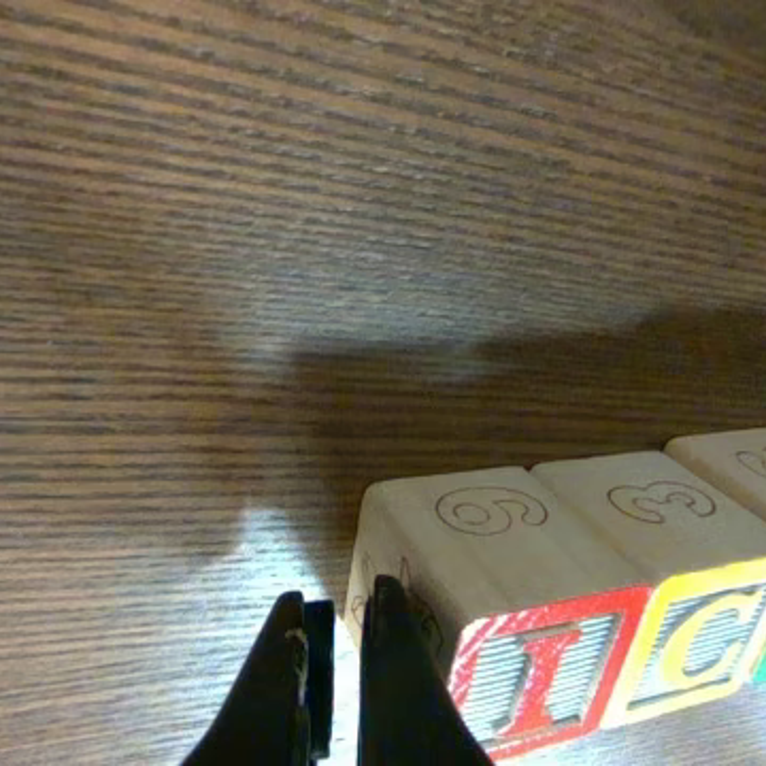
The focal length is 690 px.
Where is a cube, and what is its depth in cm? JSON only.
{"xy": [718, 562], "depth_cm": 9.5}
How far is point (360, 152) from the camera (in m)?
0.085
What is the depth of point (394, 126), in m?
0.085
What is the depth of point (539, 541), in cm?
9.6
